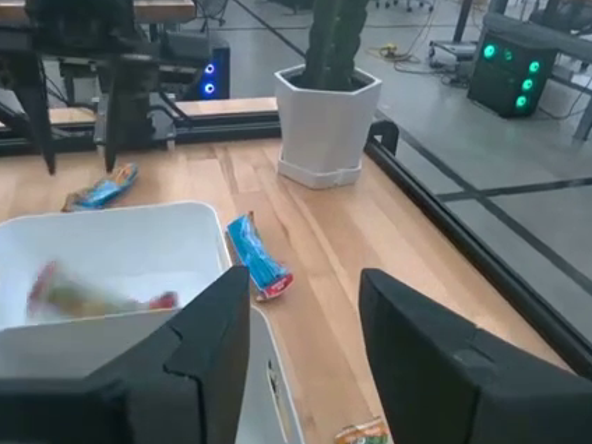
Depth comparison of the point at (534, 194) and the blurred red-and-green bar at pixel (101, 296): the farther is the point at (534, 194).
The 3D distance between the white tray at pixel (101, 253) and the point at (520, 138) comes to 134.5 in.
The distance from the camera to the white tray at pixel (101, 253) is 17.0 in.
The z-distance from the camera to the point at (520, 138) is 129.4 in.
The depth at the point at (94, 295) is 16.9 in.
The distance between the lens and the point at (253, 265) is 18.5 in.
Checking the point at (260, 286) against the point at (497, 179), the one with less depth is the point at (260, 286).
